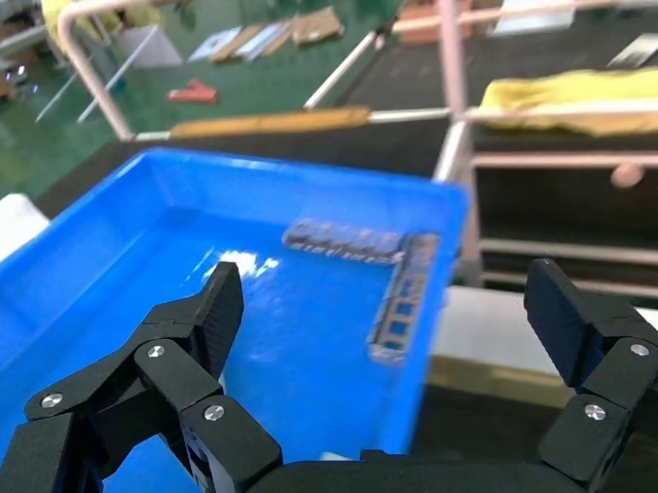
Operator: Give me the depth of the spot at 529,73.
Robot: Around 114.2 cm.
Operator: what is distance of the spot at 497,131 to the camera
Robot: Around 99.7 cm.
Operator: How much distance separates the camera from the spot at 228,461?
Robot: Around 7.7 cm.
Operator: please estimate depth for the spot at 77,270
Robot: Around 45.2 cm.
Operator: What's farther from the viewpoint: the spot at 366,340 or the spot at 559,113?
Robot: The spot at 559,113.
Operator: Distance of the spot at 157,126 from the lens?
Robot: Around 348.2 cm.
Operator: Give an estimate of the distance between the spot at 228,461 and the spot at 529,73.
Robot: Around 129.3 cm.
